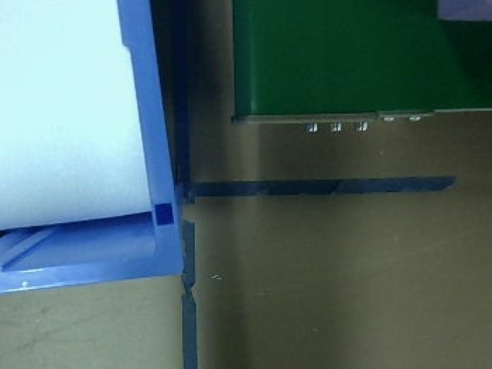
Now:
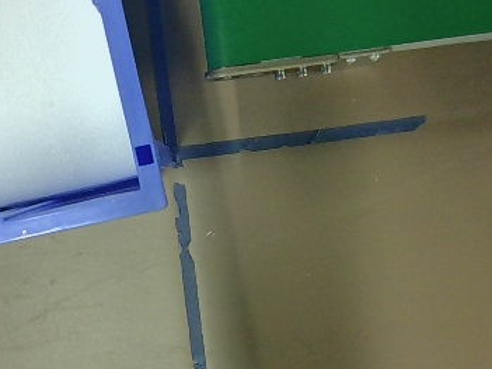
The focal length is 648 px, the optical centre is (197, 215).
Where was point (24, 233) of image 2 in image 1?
[24, 285]
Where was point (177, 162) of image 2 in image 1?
[188, 198]
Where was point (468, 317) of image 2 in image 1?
out of view
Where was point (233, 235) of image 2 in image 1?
[240, 281]
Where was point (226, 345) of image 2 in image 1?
out of view
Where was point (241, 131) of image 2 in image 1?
[260, 173]
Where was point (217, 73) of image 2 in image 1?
[245, 120]
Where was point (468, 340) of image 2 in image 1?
out of view
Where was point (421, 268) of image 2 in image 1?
[432, 334]
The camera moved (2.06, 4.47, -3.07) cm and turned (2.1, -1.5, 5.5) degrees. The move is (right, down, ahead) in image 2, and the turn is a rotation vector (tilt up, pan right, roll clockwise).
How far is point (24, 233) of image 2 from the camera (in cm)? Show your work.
In image 1: (24, 285)
Lens distortion: small
With the camera's turn undone = (24, 285) rotated by (-2.1, 1.5, -5.5) degrees = (50, 324)
Parallax in y = 324 - 233 = 91 px
Pixels from centre = 324 - 215 = 109 px
Depth = (focal length * move down - pixels from centre * move ahead) / parallax = (648 * 4.47 - 109 * (-3.07)) / 91 = (2896.56 - (-334.63)) / 91 = 3231.19 / 91 = 35.5 cm
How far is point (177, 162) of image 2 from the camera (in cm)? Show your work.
In image 1: (188, 198)
Lens distortion: small
With the camera's turn undone = (188, 198) rotated by (-2.1, 1.5, -5.5) degrees = (204, 222)
Parallax in y = 222 - 162 = 60 px
Pixels from centre = 222 - 215 = 7 px
Depth = (focal length * move down - pixels from centre * move ahead) / parallax = (648 * 4.47 - 7 * (-3.07)) / 60 = (2896.56 - (-21.49)) / 60 = 2918.05 / 60 = 48.6 cm
